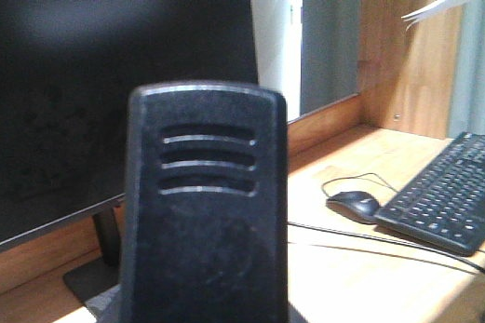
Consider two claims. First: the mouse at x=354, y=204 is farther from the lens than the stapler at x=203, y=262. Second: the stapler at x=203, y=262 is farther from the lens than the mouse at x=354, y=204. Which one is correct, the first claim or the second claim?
The first claim.
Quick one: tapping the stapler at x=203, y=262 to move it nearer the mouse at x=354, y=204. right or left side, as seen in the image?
Left.
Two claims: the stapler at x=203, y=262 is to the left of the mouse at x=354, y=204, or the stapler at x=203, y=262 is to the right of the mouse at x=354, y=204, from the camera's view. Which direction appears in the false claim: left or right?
Right.
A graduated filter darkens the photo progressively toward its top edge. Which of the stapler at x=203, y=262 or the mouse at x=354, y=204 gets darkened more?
The mouse.
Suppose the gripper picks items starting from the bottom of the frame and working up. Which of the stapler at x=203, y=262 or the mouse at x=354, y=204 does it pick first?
The stapler.
